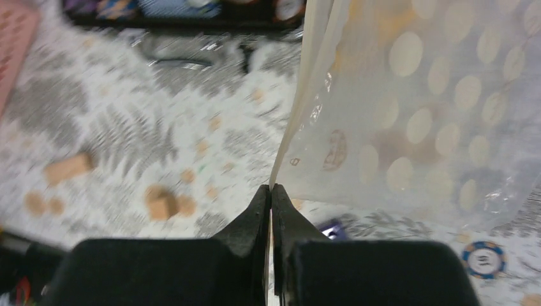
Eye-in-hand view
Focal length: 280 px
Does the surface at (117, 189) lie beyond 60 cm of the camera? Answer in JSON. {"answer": false}
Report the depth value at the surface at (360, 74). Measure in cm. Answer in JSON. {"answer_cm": 28}
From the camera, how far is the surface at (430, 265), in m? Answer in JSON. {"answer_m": 0.03}
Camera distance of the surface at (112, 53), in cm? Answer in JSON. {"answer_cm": 35}
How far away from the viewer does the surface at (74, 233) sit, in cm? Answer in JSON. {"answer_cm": 40}
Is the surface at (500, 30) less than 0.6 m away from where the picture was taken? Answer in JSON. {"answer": true}
